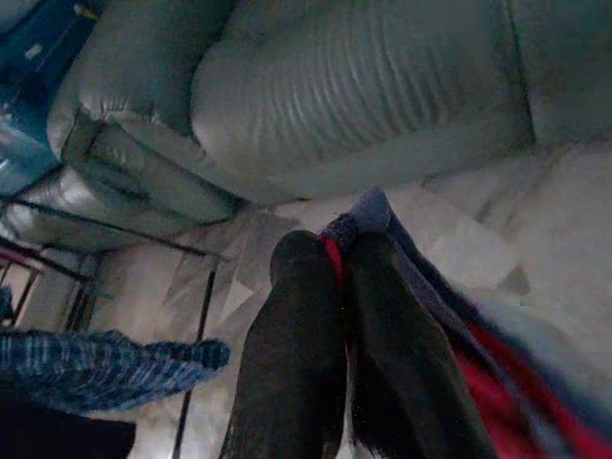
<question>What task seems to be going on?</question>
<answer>The gripper is picking up or moving a piece of fabric.</answer>
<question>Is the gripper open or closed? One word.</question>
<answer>Closed</answer>
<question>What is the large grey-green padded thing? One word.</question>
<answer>Sofa</answer>
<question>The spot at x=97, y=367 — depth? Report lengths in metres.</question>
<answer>0.375 meters</answer>
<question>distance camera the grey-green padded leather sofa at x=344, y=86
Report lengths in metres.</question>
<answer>0.521 meters</answer>
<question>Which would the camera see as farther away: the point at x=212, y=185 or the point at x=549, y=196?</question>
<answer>the point at x=212, y=185</answer>
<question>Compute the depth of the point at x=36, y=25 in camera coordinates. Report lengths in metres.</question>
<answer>0.849 meters</answer>
